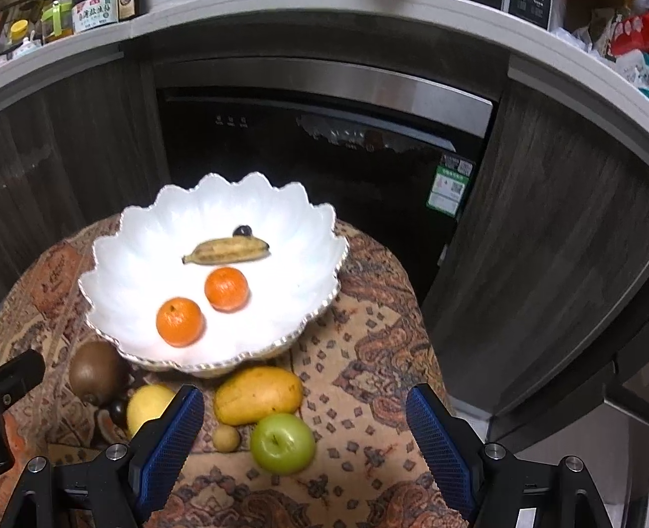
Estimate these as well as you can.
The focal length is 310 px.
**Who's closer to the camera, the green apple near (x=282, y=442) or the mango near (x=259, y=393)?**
The green apple

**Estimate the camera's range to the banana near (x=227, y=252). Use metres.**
0.346 metres

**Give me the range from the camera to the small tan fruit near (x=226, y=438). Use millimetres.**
207 millimetres

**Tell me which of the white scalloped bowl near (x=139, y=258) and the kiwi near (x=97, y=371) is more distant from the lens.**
The white scalloped bowl

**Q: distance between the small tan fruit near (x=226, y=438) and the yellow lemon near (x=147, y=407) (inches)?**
2.7 inches

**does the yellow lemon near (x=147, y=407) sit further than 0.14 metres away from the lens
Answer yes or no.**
Yes

